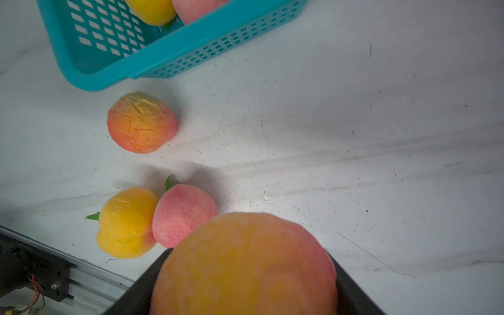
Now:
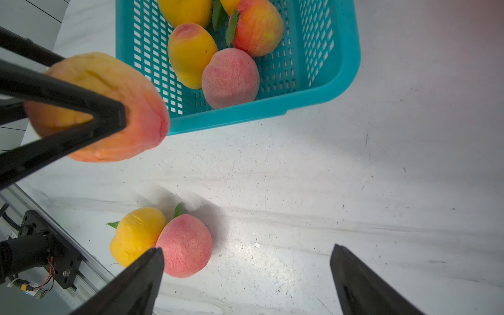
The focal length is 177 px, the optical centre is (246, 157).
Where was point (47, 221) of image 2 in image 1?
[14, 237]
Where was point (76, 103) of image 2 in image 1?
moved
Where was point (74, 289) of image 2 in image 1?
[71, 298]
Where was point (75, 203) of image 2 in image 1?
[42, 208]
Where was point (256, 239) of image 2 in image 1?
[264, 191]
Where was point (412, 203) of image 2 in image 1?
[424, 110]
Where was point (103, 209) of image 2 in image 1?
[78, 206]
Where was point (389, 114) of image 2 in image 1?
[391, 15]
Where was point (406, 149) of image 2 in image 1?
[413, 52]
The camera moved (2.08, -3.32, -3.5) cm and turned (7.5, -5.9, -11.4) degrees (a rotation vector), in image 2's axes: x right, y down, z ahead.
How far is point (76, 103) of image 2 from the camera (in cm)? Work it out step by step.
Match in image 1: it moved, so can't triangulate
Depth by eye ≈ 8.5 cm
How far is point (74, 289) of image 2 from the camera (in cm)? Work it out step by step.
Match in image 1: (71, 298)
Lens distortion: small, but non-square pixels can throw off triangulation
Depth by eye ≈ 35.0 cm
